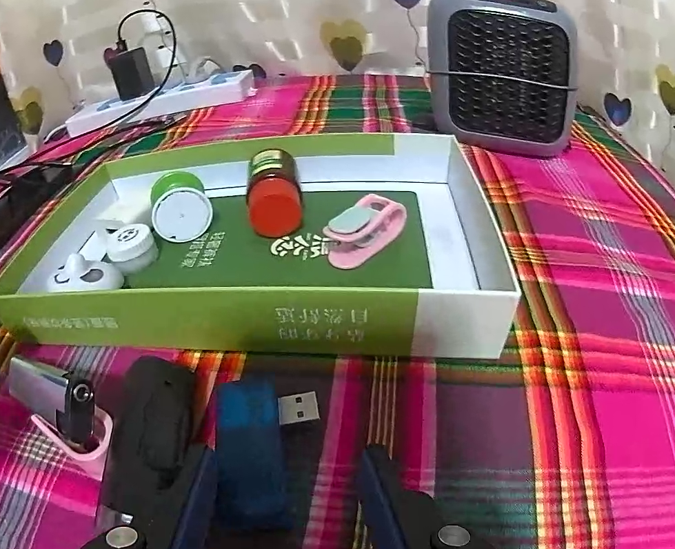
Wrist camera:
Question: Pick the nearer of the spot at pixel (607, 501) and the spot at pixel (220, 113).
Answer: Between the spot at pixel (607, 501) and the spot at pixel (220, 113), the one more in the foreground is the spot at pixel (607, 501).

Question: Ranking the spot at pixel (427, 467) and the spot at pixel (580, 252) by distance from the camera, which comes out farther?
Answer: Of the pair the spot at pixel (427, 467) and the spot at pixel (580, 252), the one farther out is the spot at pixel (580, 252).

Question: What's the depth to the spot at pixel (34, 451)?
Answer: The spot at pixel (34, 451) sits 13.0 cm from the camera.

Question: What's the depth to the spot at pixel (345, 135)?
Answer: Seen from the camera, the spot at pixel (345, 135) lies at a depth of 25.3 cm.

Question: Give the depth of the spot at pixel (516, 81) relative to the camera.
Answer: In this image, the depth of the spot at pixel (516, 81) is roughly 27.3 cm.

